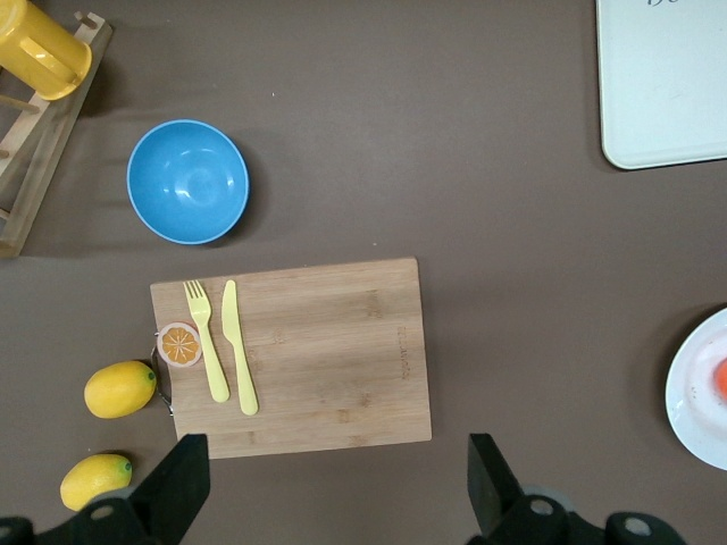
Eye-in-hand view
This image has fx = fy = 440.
jaw tips to the cutting board near (334, 332) forward along the approach axis - 38.0 cm.
the orange near (177, 341) from gripper fingertips - 44.4 cm.
